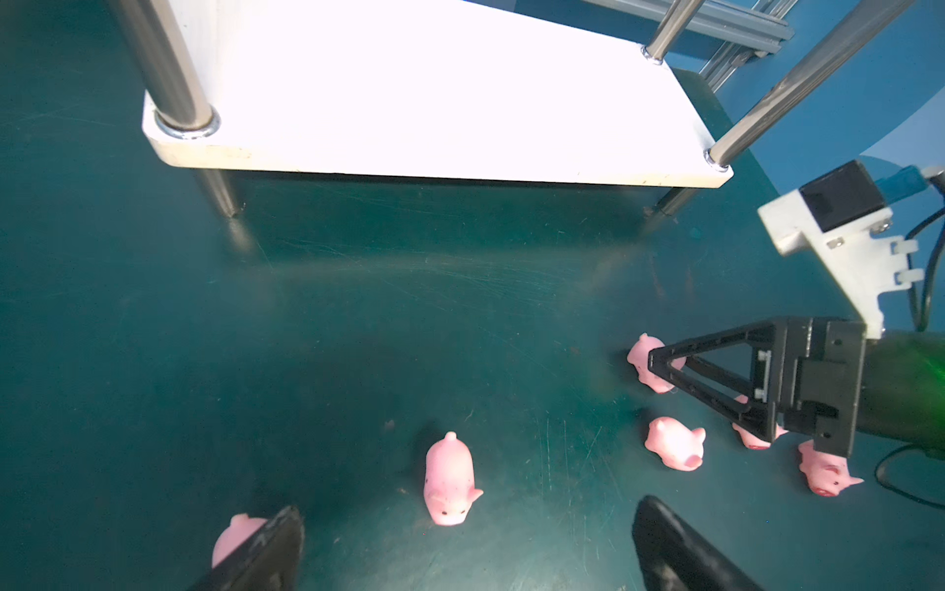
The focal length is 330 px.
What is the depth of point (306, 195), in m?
0.26
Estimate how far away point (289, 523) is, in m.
0.09
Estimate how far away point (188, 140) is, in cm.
18.0
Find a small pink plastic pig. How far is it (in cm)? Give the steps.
Pixel: (674, 442)
Edge pixels: (668, 466), (682, 424)
Apparent size = sqrt((682 - 668)^2 + (466 - 424)^2) = 44 px
Physical size ≈ 3.3 cm
Depth = focal length * physical size / apparent size = 330 * 3.3 / 44 = 24.8 cm
